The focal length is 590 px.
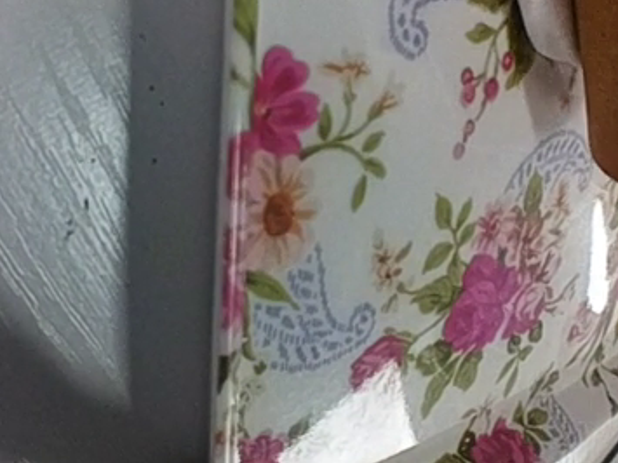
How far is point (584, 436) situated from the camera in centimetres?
16.9

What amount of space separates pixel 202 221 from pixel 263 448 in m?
0.048

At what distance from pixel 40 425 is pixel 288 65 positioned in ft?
0.210

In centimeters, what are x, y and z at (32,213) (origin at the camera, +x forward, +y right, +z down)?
(6.8, -3.4, -0.2)

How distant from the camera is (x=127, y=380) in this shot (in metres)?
0.084

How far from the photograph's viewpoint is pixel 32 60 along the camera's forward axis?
6.2 centimetres

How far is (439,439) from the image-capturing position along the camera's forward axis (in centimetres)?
14.2

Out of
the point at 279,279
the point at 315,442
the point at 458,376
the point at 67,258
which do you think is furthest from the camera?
the point at 458,376

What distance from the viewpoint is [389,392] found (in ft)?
0.398

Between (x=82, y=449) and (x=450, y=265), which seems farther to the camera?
(x=450, y=265)

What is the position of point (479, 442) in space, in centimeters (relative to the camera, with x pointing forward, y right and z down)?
(15.1, 4.8, 5.7)

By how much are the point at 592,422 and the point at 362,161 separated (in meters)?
0.138

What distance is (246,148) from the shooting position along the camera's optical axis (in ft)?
0.265

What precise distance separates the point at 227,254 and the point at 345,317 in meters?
0.031

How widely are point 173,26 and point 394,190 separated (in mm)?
48

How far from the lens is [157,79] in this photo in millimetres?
73

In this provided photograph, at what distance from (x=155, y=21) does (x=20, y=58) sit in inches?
0.71

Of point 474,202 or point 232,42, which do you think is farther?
point 474,202

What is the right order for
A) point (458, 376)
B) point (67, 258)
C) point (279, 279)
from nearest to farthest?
point (67, 258) < point (279, 279) < point (458, 376)

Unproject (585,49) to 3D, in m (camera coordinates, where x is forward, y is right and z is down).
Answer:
(0.102, 0.054, -0.033)

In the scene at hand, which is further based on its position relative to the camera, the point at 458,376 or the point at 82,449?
the point at 458,376

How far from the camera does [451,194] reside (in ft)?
0.366

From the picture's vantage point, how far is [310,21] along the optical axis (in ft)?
0.268
